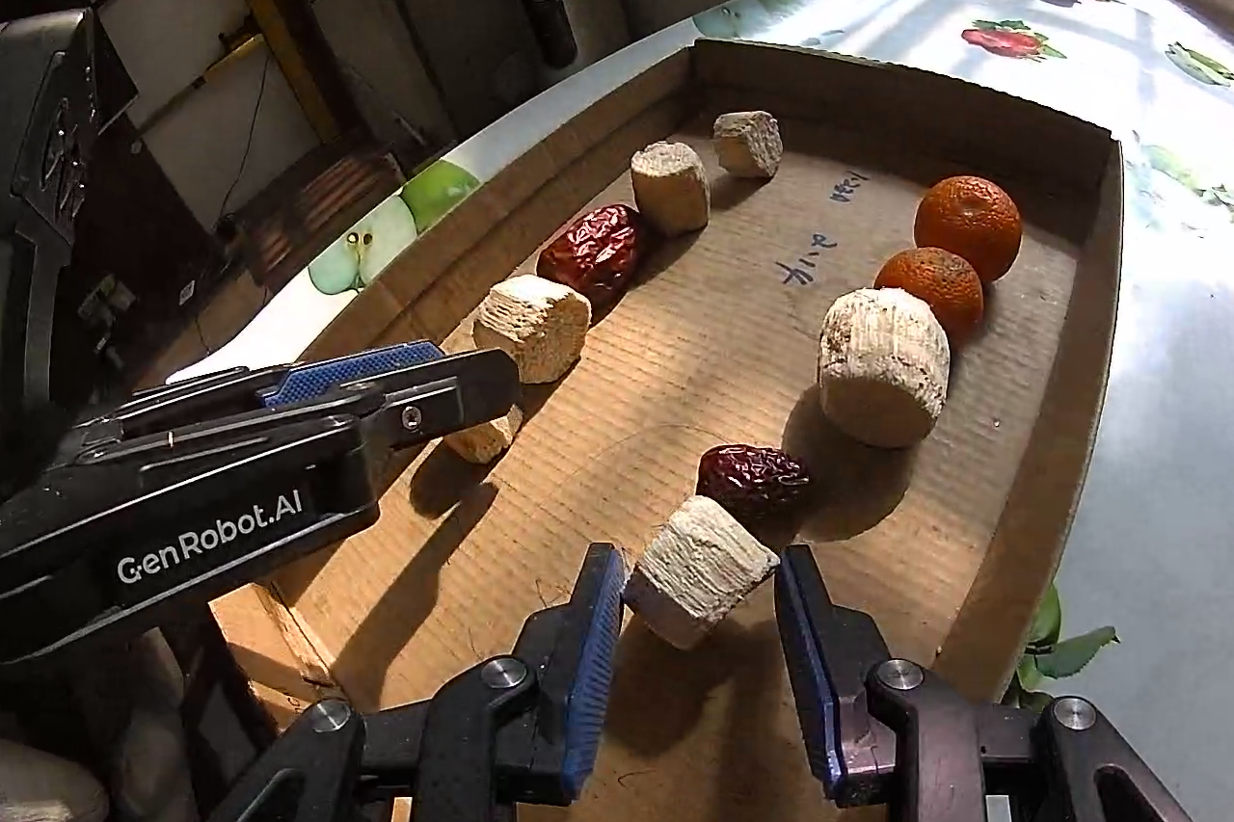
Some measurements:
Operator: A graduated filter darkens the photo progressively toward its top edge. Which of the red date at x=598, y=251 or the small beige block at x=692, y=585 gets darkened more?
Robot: The red date
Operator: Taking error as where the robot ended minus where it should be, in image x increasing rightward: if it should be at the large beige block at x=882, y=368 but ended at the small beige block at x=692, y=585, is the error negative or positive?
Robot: Negative
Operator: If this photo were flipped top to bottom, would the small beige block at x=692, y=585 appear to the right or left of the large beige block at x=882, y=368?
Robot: Left
